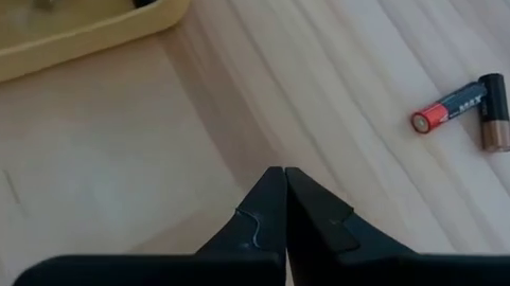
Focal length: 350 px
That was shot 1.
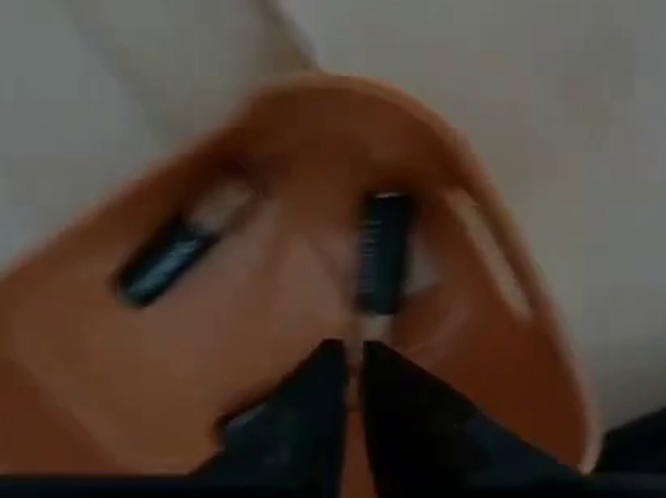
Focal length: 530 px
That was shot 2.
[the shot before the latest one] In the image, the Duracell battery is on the right.
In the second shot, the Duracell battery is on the left.
